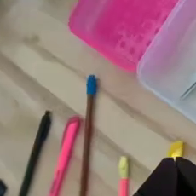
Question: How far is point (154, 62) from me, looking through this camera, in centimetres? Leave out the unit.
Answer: 32.1

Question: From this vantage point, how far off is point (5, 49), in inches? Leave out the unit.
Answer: 23.0

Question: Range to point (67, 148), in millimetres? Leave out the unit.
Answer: 400

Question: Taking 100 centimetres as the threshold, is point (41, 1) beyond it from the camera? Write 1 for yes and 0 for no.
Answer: 0

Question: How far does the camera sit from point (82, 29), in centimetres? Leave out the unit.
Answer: 42.5

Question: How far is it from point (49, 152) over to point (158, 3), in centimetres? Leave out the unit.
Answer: 26.6

